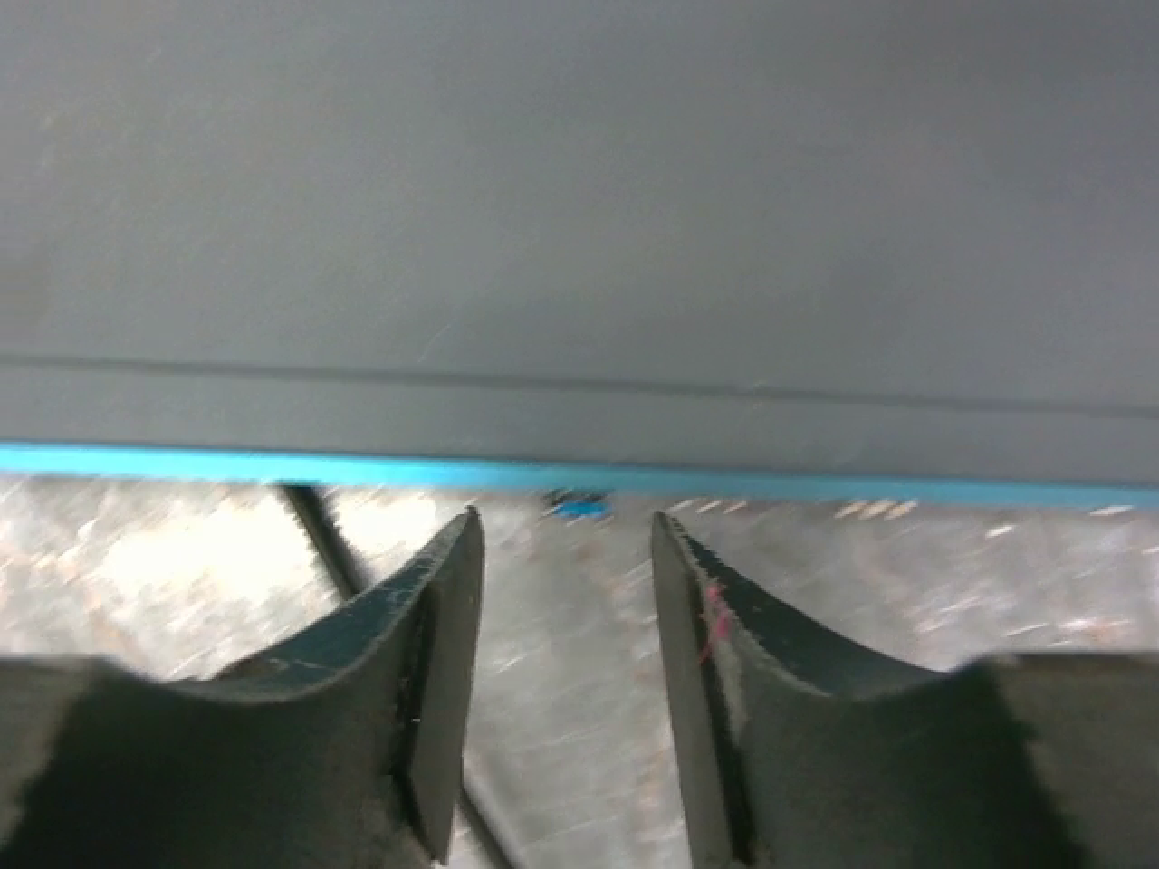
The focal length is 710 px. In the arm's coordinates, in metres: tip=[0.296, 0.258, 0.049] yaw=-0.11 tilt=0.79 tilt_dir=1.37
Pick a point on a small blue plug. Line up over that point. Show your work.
Small blue plug: at (580, 504)
Going straight down, the gripper lands at: (555, 502)
Offset right in the picture ≈ 0.003 m
Offset up in the picture ≈ 0.005 m
Picture right, in the arm's axes = (cos(yaw), sin(yaw)) = (cos(-0.11), sin(-0.11)) = (0.994, -0.110)
Picture up, in the arm's axes = (-sin(yaw), cos(yaw)) = (0.110, 0.994)
Move = offset right · picture right + offset up · picture up = 0.003 · (0.994, -0.110) + 0.005 · (0.110, 0.994) = (0.004, 0.005) m
New position = tip + move = (0.296, 0.258) + (0.004, 0.005) = (0.300, 0.263) m
Length of the move = √(0.004² + 0.005²) = 0.006 m
Lined up already (within 0.02 m)? 0.006 < 0.02, so yes
